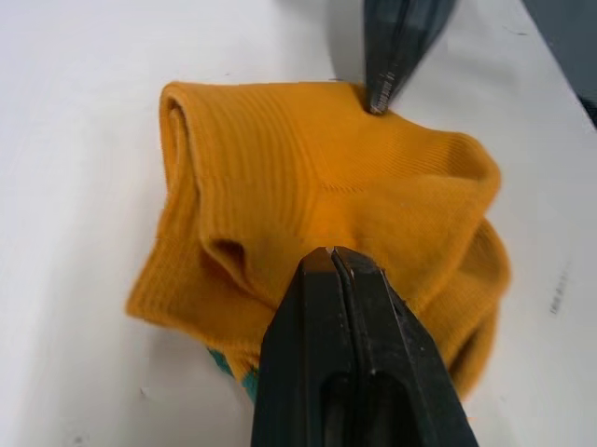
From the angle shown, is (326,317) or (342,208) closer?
(326,317)

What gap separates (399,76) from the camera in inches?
4.99

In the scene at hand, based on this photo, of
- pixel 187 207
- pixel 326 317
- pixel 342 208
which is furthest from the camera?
pixel 342 208

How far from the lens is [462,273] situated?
3.69 inches

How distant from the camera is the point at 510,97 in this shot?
0.158 m

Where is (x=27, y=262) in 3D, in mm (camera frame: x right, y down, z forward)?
(-90, 13, 120)

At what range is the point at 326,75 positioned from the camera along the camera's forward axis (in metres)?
0.161

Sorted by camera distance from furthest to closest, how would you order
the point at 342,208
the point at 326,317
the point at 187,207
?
the point at 342,208 → the point at 187,207 → the point at 326,317

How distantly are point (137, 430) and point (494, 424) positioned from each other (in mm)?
95

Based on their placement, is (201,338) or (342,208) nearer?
(201,338)

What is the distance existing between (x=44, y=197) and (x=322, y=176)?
101 mm

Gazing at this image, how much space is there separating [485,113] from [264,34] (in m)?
0.106

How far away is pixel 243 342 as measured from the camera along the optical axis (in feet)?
0.276

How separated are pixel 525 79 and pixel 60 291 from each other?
204mm

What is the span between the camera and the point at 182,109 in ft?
0.346

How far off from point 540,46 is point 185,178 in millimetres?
181

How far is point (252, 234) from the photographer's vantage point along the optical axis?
0.294 feet

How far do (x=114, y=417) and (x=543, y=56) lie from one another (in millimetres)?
223

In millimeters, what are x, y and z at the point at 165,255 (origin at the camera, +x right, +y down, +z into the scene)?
(-30, 7, 82)

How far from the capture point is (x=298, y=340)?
63 millimetres

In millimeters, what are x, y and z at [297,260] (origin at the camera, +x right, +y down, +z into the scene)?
(0, 10, 97)

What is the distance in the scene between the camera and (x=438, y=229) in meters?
0.095
